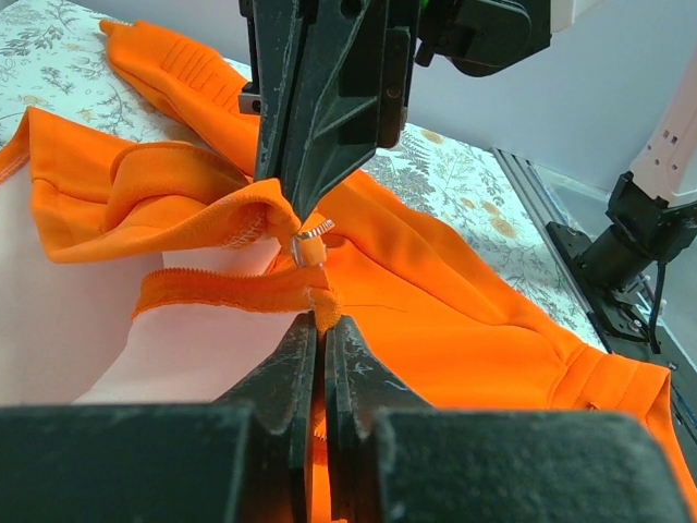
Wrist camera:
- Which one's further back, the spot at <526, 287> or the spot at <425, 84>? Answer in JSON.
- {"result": "spot at <425, 84>"}
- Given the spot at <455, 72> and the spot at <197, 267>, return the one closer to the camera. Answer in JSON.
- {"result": "spot at <197, 267>"}
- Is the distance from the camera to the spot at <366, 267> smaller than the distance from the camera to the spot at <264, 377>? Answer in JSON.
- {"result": false}
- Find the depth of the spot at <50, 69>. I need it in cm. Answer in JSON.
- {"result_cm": 47.4}
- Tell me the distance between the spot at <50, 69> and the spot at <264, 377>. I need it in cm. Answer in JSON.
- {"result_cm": 53.1}
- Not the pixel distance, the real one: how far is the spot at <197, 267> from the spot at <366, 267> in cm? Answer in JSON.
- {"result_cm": 25.4}
